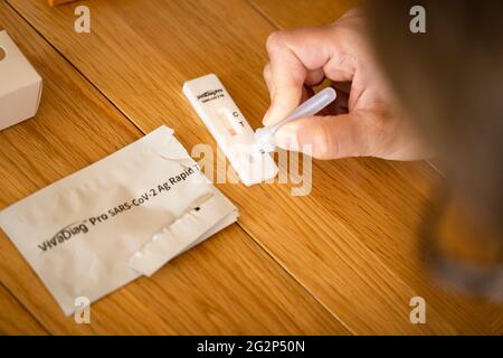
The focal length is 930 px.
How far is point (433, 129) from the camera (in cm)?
29.7
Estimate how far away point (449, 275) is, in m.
0.466
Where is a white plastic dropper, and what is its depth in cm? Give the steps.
Pixel: (296, 114)
Edge pixels: (252, 149), (334, 90)
Size in pixels = sqrt((334 - 252)**2 + (149 - 90)**2) = 101 px
True size ~ 5.1 cm
Distance = focal length * true size / size in pixels = 930 * 5.1 / 101 = 47.0 cm
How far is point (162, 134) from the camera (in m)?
0.478
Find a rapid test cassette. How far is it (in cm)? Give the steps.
Pixel: (229, 129)
Edge pixels: (196, 78), (264, 180)
Size in pixels = sqrt((264 - 196)**2 + (180 - 78)**2) = 123 px
True size ~ 6.4 cm
Distance = focal length * true size / size in pixels = 930 * 6.4 / 123 = 48.4 cm
